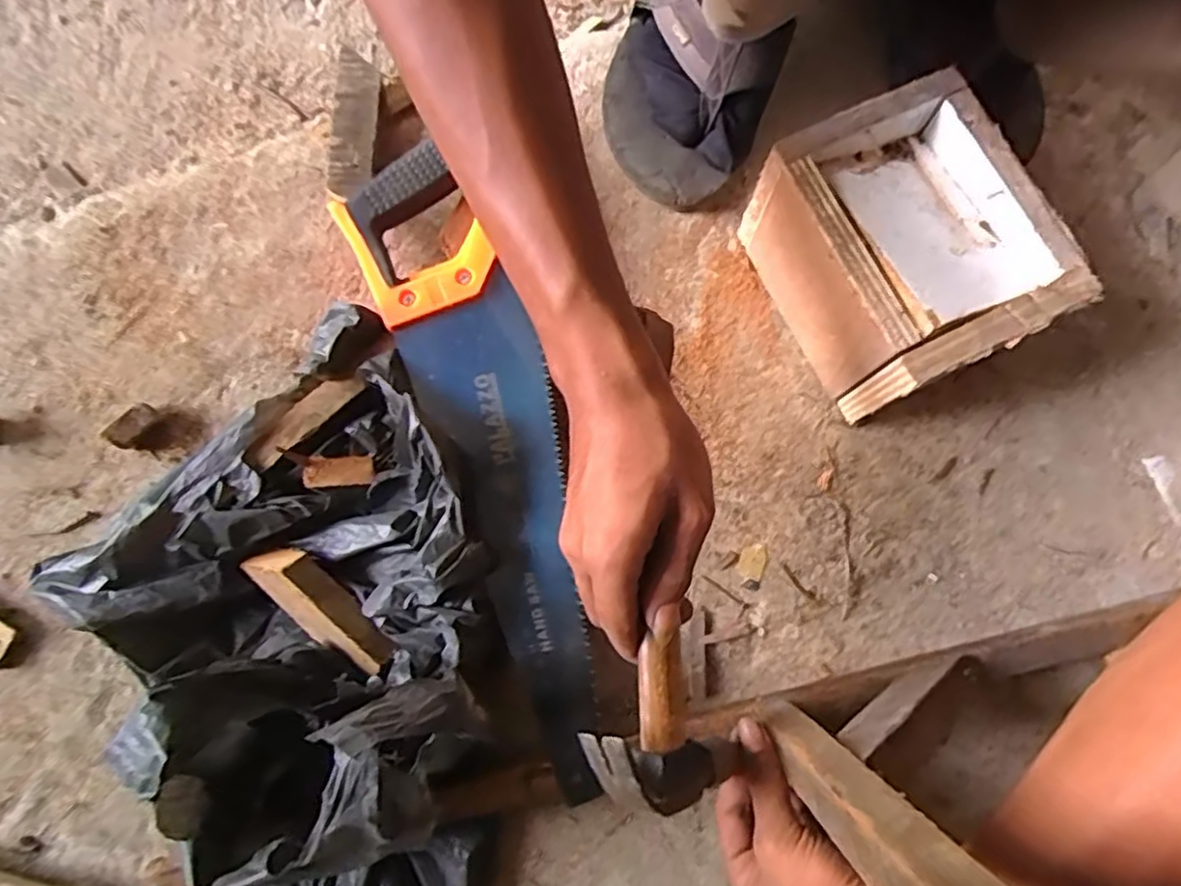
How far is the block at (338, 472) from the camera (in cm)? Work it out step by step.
Edge pixels: (302, 472), (374, 472)
Physical size: about 4.6 cm
Size in the image = 374 - 302 = 72 px
Focal length: about 680 px
Depth = focal length * physical size / size in the image = 680 * 4.6 / 72 = 43.4 cm
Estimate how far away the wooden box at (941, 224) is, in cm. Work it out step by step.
Edge pixels: (777, 308), (1028, 173)
Physical size: about 18.0 cm
Size in the image = sqrt((1028 - 777)^2 + (308 - 173)^2) = 285 px
Depth = focal length * physical size / size in the image = 680 * 18.0 / 285 = 42.9 cm
